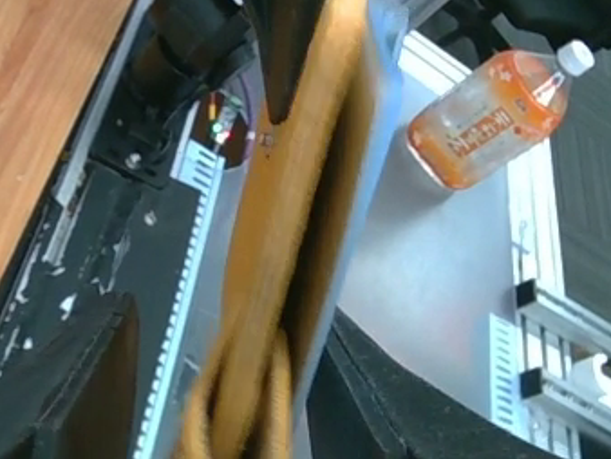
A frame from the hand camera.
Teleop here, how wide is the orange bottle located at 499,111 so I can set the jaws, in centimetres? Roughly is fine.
Around 9 centimetres
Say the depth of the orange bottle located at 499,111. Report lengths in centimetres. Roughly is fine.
Around 78 centimetres
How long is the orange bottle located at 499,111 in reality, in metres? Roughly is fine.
Around 0.20 metres
